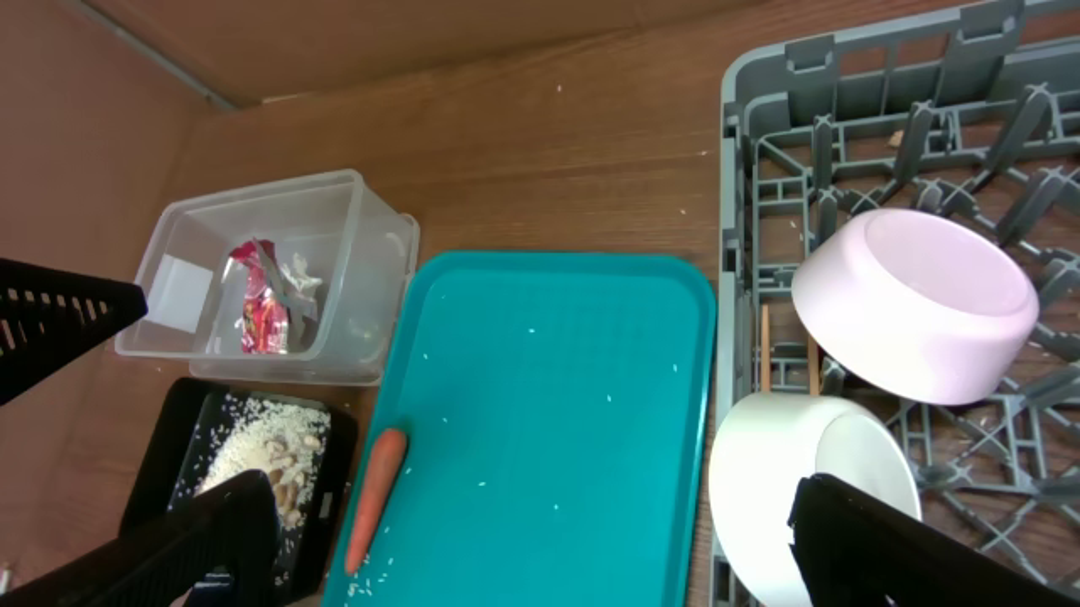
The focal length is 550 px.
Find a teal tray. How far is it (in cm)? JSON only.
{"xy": [545, 390], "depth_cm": 46.8}
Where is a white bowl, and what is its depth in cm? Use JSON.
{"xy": [788, 435], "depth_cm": 27.9}
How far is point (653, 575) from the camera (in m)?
0.384
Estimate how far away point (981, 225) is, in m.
0.356
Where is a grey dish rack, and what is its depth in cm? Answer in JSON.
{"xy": [957, 76], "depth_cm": 36.0}
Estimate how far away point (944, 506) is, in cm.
32.5
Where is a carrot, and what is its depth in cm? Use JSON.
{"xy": [388, 449], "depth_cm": 48.8}
